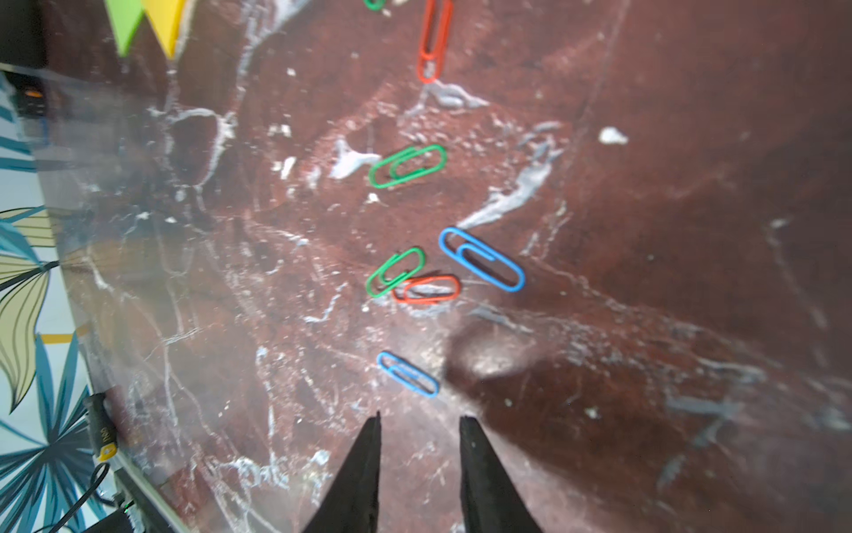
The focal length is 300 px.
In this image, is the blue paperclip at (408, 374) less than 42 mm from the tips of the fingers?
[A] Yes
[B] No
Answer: [A]
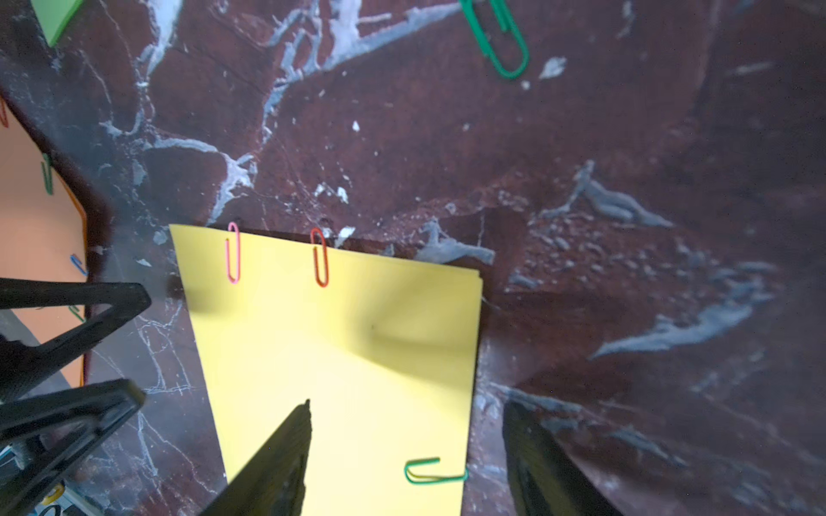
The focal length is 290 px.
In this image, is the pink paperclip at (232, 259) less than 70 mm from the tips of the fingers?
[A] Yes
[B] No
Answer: [B]
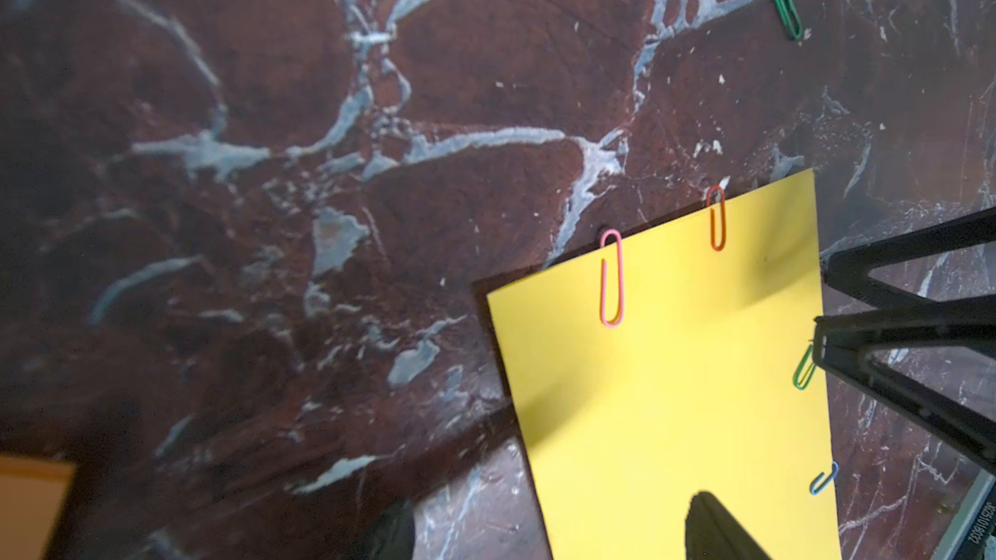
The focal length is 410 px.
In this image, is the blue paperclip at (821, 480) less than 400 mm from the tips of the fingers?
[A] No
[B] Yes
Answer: [B]
